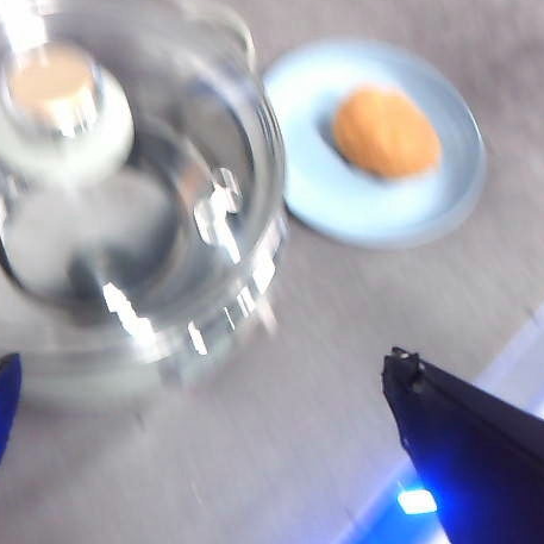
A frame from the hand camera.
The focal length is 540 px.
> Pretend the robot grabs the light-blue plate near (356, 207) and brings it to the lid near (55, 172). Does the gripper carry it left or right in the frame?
Left.
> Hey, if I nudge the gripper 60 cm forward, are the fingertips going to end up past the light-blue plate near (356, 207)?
Yes.
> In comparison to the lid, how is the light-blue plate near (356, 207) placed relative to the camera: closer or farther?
Farther.
